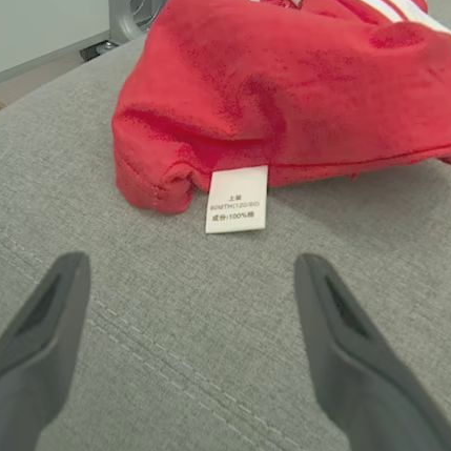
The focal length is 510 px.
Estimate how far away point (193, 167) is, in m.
0.215
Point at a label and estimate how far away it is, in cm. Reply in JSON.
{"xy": [239, 188], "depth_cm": 21.8}
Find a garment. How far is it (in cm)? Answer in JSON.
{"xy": [304, 76], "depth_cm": 18.6}
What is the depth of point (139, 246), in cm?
21.6
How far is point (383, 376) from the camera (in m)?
0.074
